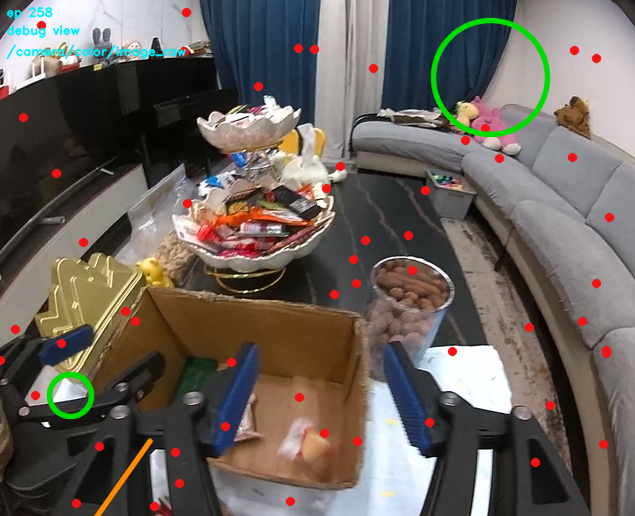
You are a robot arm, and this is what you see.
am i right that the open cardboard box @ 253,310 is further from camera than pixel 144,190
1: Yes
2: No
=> 2
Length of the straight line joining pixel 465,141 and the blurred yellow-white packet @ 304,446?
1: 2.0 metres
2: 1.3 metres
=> 1
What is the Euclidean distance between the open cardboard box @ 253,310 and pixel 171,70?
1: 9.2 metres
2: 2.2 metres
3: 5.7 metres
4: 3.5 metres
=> 2
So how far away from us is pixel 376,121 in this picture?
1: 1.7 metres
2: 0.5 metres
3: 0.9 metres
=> 1
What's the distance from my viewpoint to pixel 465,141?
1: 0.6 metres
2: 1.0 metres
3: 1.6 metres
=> 3
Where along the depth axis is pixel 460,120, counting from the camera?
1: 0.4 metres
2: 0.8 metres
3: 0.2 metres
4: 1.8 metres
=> 4
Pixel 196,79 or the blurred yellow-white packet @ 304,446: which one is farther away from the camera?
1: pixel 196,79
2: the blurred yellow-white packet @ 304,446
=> 1
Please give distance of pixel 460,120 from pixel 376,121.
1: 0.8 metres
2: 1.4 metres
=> 1
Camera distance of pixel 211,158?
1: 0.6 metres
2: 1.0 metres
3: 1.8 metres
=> 3
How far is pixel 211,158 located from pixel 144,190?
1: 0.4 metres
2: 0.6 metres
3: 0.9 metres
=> 2
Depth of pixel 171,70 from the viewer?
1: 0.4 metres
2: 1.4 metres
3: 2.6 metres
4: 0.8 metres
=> 2
